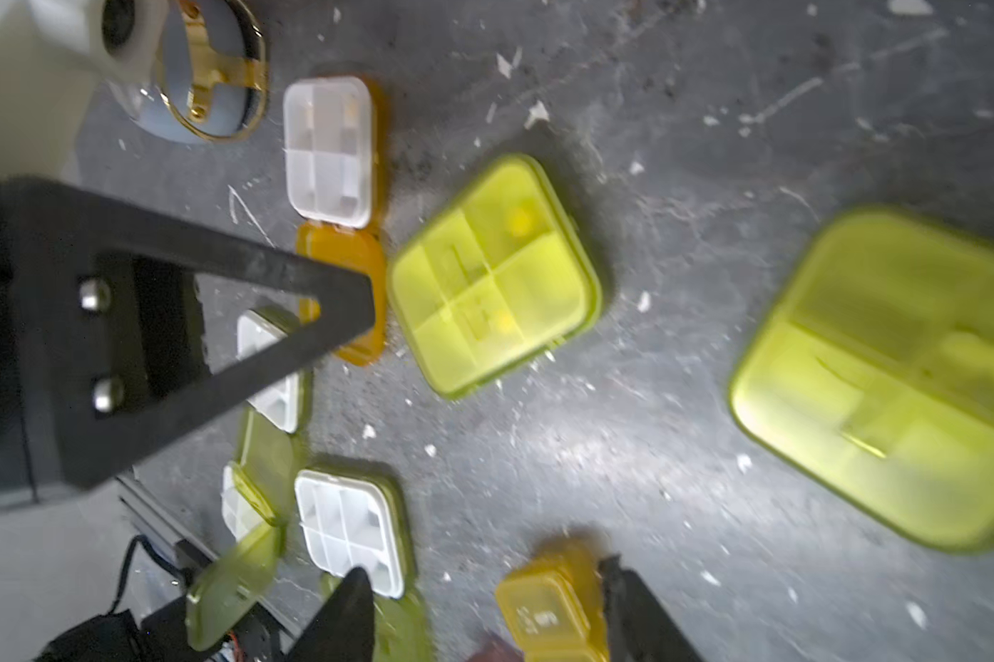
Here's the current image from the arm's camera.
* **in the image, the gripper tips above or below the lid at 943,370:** Below.
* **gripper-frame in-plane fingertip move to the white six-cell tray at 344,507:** Left 9.5 centimetres / down 13.9 centimetres.
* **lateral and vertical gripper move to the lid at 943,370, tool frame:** Right 11.1 centimetres / up 2.3 centimetres.
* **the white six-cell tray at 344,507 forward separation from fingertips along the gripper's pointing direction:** 15.0 centimetres.
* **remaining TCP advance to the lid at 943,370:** 4.0 centimetres.
